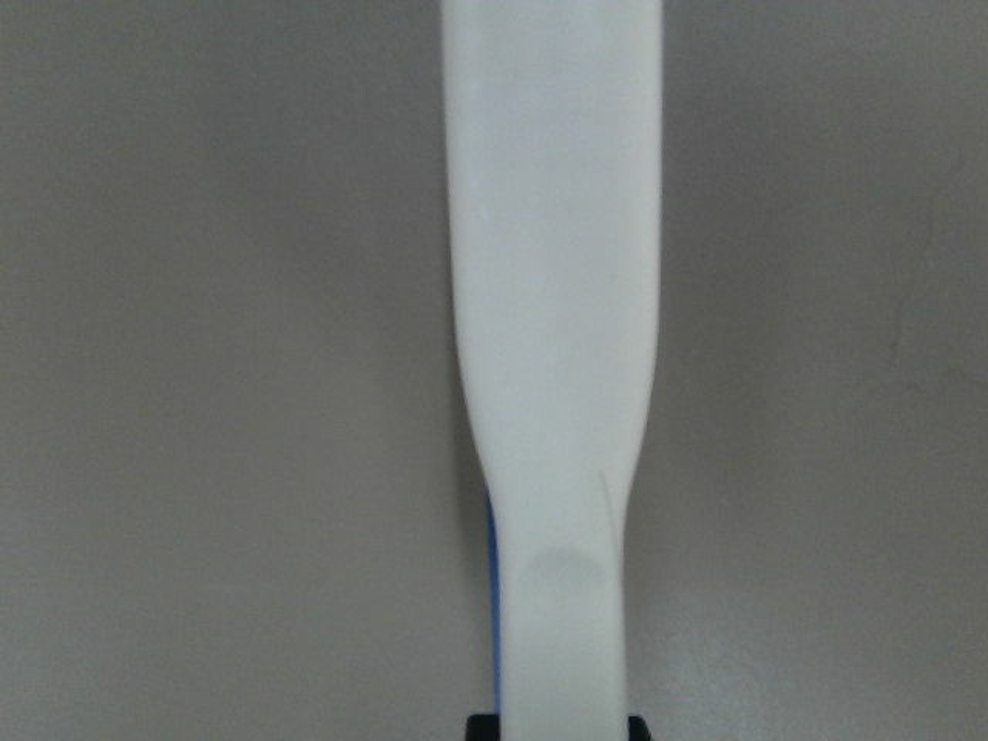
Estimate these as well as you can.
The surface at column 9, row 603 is 0 mm above the tabletop.
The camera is 220 mm above the tabletop.
